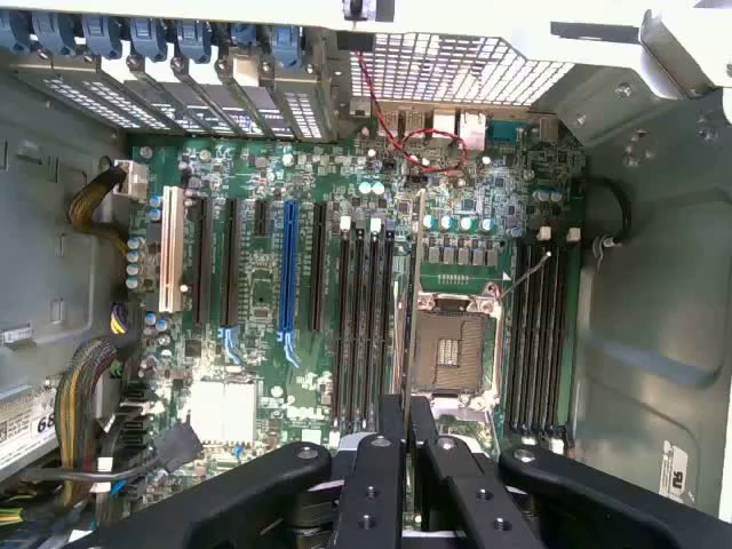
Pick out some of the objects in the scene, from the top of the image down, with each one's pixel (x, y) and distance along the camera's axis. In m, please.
- black cable: [614, 188], 0.273 m
- braided wire bundle: [82, 206], 0.245 m
- green motherboard: [280, 289], 0.312 m
- braided wire bundle: [76, 427], 0.240 m
- black cable connector: [178, 445], 0.260 m
- black cable: [34, 474], 0.239 m

